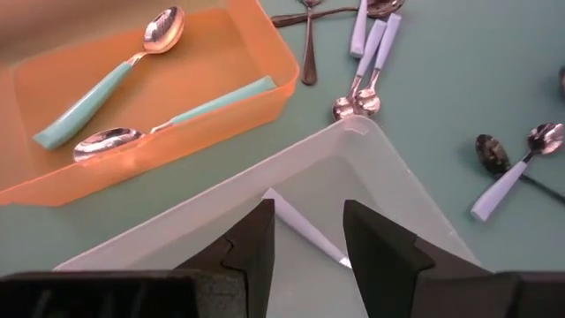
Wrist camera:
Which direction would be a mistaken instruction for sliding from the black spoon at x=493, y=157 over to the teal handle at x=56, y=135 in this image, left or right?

right

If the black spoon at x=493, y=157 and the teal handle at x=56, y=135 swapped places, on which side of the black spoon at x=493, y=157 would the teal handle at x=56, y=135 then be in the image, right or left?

right

